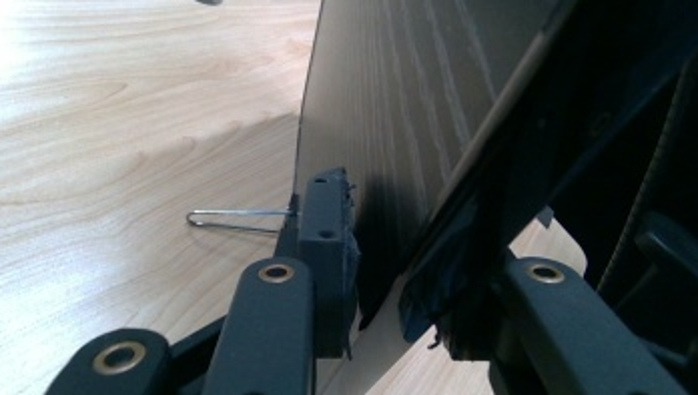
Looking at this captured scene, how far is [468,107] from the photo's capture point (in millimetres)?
62

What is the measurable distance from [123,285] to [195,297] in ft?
0.136

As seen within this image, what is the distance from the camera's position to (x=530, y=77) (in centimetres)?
5.0

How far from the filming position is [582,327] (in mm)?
63

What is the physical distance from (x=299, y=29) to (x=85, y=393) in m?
0.503

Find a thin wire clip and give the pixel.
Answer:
(239,219)

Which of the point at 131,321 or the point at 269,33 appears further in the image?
the point at 269,33

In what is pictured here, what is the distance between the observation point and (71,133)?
28.1cm

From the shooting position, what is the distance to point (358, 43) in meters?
0.171

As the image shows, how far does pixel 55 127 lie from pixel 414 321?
0.290m

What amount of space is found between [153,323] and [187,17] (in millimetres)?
297

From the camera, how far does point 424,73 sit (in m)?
0.080

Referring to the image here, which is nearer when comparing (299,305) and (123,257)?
(299,305)

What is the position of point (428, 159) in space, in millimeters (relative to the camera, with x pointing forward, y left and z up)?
(73, -13, 6)

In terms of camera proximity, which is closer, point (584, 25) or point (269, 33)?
point (584, 25)

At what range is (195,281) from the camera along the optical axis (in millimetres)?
270

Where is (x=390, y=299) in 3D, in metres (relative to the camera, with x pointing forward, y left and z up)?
(0.082, -0.008, -0.019)

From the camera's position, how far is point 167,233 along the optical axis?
0.278 metres
